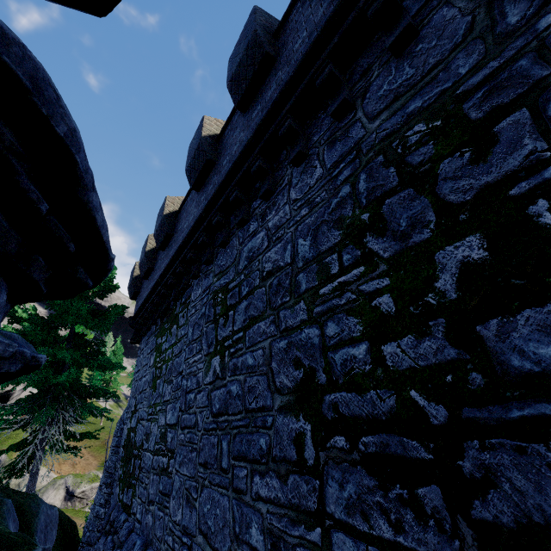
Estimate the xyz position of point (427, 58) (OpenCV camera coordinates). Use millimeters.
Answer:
(1698, -2429, 3078)

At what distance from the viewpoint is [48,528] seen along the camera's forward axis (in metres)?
5.86

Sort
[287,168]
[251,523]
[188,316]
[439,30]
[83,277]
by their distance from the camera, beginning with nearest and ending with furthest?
[439,30] → [251,523] → [287,168] → [83,277] → [188,316]

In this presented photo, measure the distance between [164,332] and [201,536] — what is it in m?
6.75

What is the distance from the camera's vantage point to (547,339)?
175 centimetres

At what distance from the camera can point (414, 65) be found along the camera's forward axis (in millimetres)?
3207

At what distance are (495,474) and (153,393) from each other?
32.7 feet

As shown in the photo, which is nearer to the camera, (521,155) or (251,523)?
(521,155)

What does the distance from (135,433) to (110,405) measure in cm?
7032

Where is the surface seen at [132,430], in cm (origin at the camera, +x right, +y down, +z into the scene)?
(-570, 615, 1096)

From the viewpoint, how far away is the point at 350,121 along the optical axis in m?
3.95

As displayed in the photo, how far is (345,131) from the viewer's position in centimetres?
400

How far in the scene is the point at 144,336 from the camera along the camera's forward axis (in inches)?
526

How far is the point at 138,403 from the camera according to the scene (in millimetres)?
11180

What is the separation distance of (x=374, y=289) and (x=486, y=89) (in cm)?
204

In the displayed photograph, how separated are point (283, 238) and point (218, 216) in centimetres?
286

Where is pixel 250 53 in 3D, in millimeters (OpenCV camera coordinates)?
(-518, -4684, 5820)

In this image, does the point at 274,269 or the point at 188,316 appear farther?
the point at 188,316

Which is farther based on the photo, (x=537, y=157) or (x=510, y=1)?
(x=510, y=1)

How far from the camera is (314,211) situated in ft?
13.7

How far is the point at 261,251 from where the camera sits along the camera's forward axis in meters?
5.32

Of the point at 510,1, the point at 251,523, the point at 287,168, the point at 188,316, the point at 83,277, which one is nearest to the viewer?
the point at 510,1

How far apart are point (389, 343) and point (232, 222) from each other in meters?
5.24
